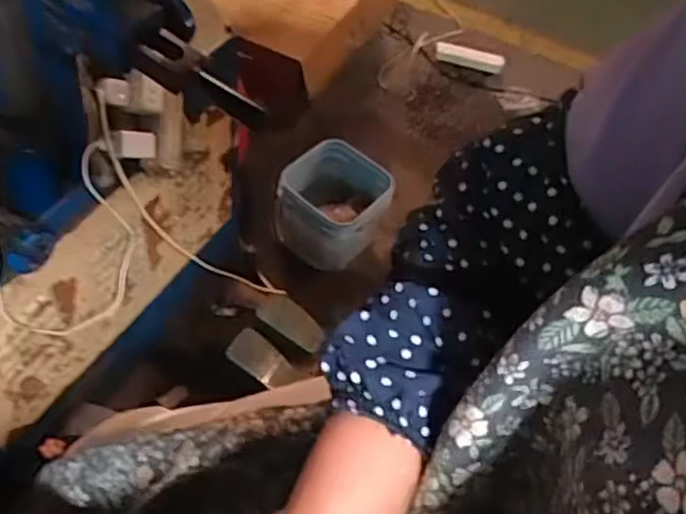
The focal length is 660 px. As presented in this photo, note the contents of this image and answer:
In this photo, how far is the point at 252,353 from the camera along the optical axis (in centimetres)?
125.7

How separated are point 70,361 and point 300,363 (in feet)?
1.460

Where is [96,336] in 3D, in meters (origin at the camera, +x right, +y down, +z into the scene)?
(-0.392, 0.126, 1.041)

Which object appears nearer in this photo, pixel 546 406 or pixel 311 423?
pixel 546 406

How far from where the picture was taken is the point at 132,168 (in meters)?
0.872

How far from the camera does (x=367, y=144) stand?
1.853 m

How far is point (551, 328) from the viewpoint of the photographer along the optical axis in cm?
25.8

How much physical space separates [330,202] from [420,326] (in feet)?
3.970

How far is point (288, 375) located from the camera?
1.267 m

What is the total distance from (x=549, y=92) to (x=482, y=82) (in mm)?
217

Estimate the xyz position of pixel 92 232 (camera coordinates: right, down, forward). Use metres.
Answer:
(-0.333, -0.033, 0.860)

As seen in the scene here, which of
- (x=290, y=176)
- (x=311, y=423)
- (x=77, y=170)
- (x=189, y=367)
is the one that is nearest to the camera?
(x=311, y=423)

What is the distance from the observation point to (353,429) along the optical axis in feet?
1.075

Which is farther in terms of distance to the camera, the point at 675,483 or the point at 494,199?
the point at 494,199

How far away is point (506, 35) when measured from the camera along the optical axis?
87.71 inches

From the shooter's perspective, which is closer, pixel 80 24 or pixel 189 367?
pixel 80 24

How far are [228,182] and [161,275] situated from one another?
212mm

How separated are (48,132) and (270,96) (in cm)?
92.6

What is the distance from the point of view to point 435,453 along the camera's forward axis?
0.313 metres

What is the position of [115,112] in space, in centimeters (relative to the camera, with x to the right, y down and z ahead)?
(-29.7, -18.9, 84.0)

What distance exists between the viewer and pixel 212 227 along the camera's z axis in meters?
1.222

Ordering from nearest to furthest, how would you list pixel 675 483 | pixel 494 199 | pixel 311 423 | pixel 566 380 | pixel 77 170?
pixel 675 483 < pixel 566 380 < pixel 494 199 < pixel 311 423 < pixel 77 170

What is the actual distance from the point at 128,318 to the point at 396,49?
1286 mm
